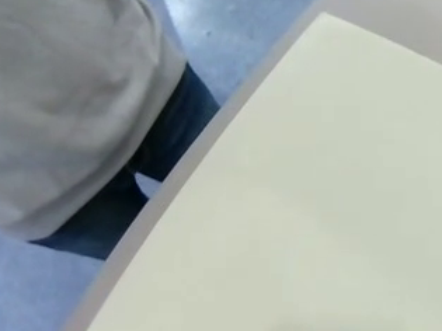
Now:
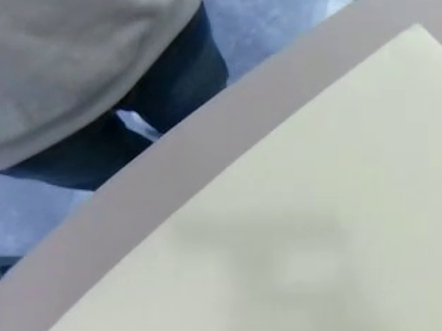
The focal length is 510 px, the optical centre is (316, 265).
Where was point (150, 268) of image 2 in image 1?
[180, 223]
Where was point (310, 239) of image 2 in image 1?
[286, 170]
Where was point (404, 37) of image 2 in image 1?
[316, 25]
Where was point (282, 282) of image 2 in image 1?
[274, 204]
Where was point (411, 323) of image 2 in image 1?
[377, 205]
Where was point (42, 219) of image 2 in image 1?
hidden
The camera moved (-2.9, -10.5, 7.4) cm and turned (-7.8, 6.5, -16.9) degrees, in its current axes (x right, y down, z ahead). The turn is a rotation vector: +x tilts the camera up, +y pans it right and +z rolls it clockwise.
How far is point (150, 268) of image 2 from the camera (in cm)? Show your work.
Match in image 1: (180, 223)
Lens distortion: too large to triangulate
Depth by eye ≈ 24.0 cm
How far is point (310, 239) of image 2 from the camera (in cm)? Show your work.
Match in image 1: (286, 170)
Lens distortion: small
Without the rotation = (286, 170) rotated by (7.8, -6.5, 16.9) degrees = (267, 82)
Parallax in y = 82 - 239 = -157 px
Pixels from centre = 82 - 265 = -183 px
Depth = (focal length · move down - pixels from centre · move ahead) / parallax = (510 · (-10.5) - (-183) · 7.4) / (-157) = (-5355 - (-1354.2)) / (-157) = -4000.8 / (-157) = 25.5 cm
